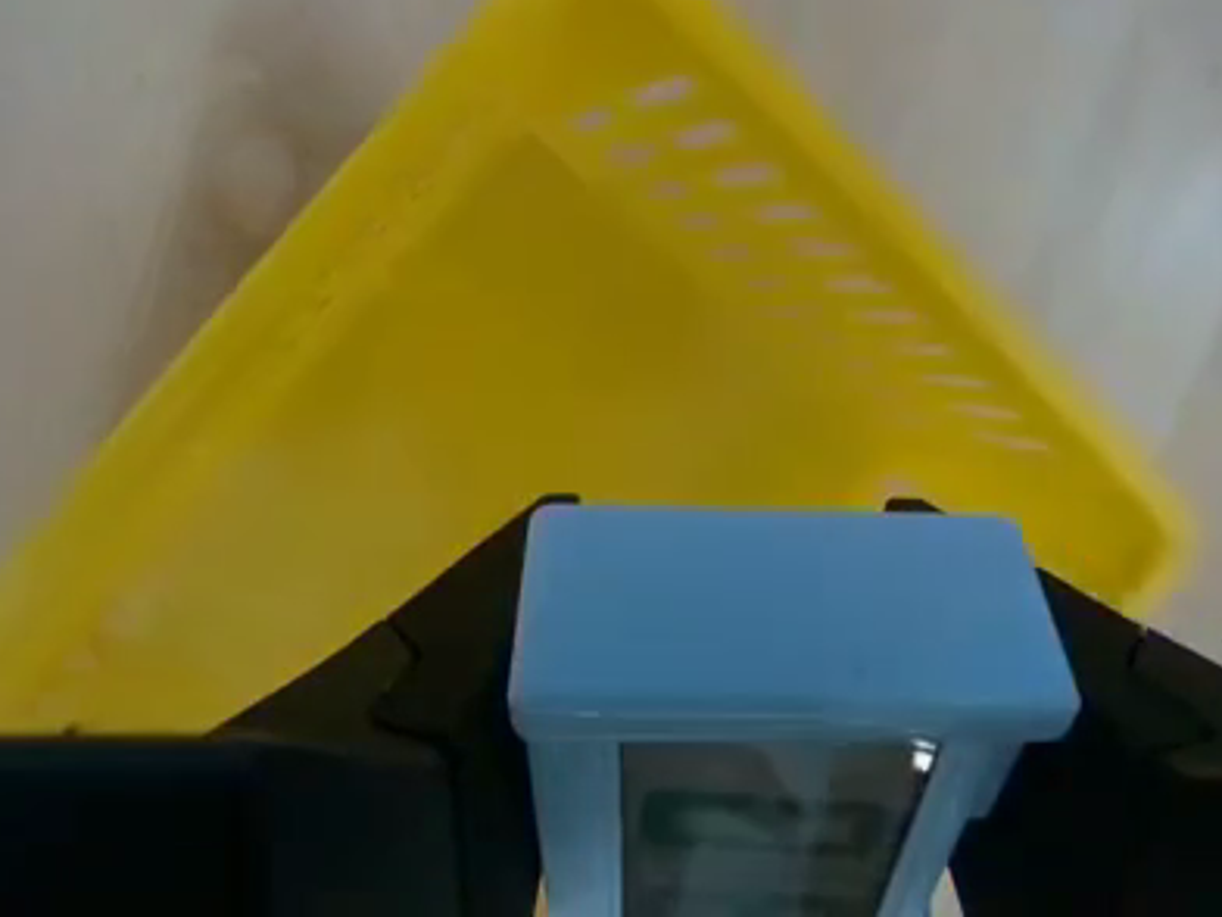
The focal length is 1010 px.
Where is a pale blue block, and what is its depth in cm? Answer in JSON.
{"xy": [787, 637], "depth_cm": 6.3}
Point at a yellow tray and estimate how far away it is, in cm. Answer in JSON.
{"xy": [565, 388], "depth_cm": 16.5}
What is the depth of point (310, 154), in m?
0.148
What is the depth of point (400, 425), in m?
0.159
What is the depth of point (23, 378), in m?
0.144
